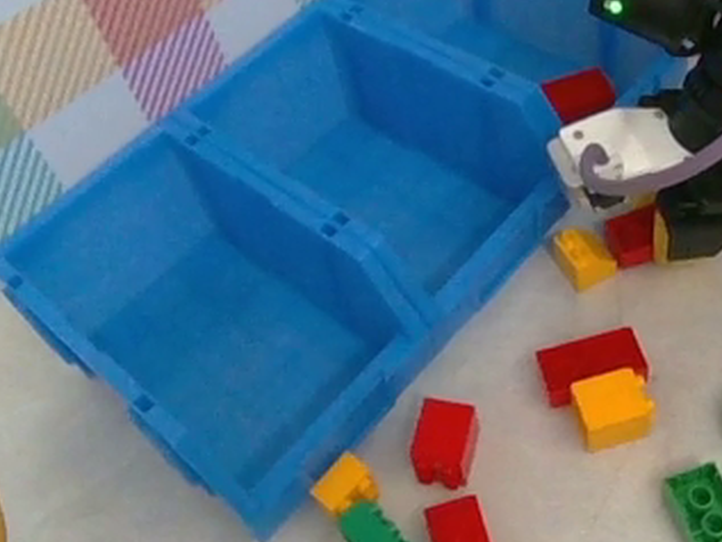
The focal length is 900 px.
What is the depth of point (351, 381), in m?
0.59
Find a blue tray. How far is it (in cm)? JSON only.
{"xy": [265, 263], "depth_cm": 65.0}
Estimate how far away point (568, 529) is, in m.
0.51
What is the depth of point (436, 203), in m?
0.68
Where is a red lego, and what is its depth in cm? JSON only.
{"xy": [442, 445], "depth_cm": 51.9}
